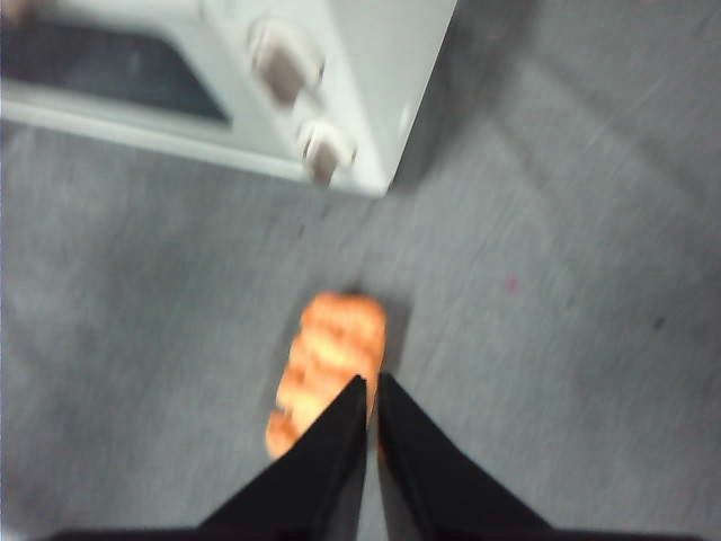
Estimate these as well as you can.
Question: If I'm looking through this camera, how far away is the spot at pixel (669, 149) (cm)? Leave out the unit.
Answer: 35.5

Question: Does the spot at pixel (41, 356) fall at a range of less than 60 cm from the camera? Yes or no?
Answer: Yes

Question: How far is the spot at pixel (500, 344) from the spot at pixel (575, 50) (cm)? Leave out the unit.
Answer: 24.3

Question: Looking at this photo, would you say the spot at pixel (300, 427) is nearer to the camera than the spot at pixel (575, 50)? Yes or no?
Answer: Yes

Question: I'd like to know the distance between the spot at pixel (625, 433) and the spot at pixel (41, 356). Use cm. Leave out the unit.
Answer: 40.1

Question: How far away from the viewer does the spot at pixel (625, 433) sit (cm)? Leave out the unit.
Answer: 29.7

